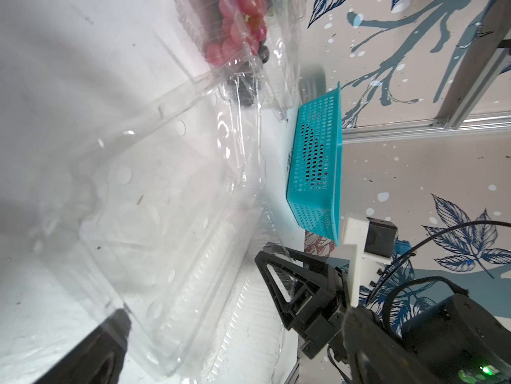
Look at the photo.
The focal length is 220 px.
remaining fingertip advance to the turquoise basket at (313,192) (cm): 36
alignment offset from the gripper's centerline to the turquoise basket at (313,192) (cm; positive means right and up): [17, -13]
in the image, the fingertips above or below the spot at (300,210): below
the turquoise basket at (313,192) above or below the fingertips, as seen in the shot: above
